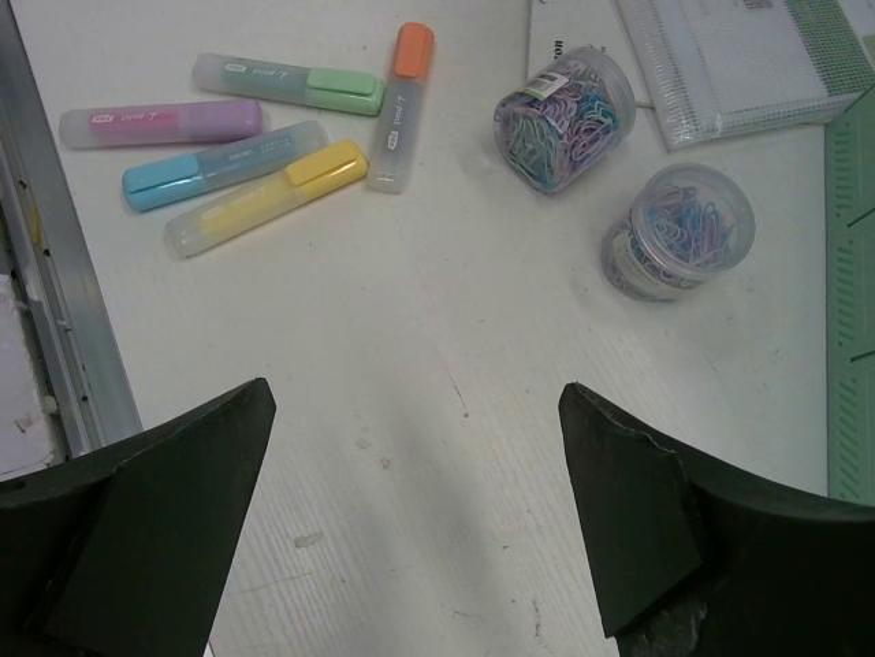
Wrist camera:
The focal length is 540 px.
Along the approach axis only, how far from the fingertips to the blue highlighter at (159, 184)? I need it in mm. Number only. 172
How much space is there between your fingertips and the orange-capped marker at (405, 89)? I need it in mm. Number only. 240
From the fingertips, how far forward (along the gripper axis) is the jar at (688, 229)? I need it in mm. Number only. 126
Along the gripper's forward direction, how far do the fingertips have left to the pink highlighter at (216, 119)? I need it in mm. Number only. 212
